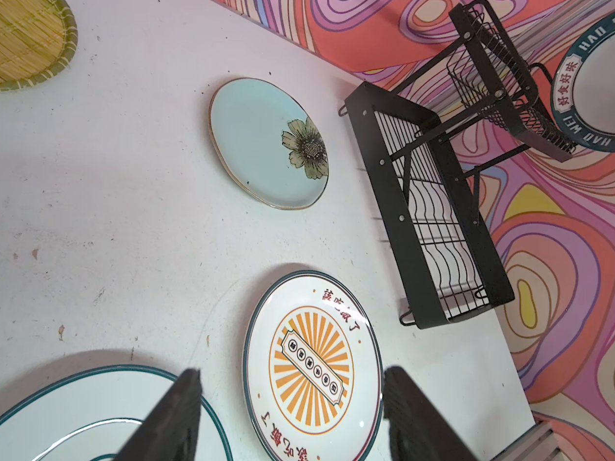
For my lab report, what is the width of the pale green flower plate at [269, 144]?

19.7 cm or so.

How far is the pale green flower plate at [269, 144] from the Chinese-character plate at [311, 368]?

I get 28.3 cm.

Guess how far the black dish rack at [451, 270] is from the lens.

Around 61.9 cm.

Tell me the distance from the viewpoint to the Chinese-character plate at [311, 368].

37.5 cm from the camera.

